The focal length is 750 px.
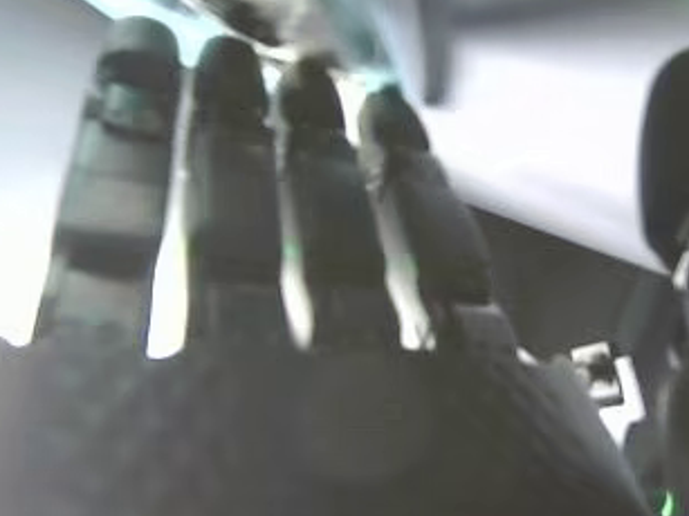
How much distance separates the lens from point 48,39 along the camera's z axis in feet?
1.402

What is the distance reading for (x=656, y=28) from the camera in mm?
149

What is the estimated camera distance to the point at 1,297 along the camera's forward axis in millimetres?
436

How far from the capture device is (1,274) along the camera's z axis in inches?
17.04
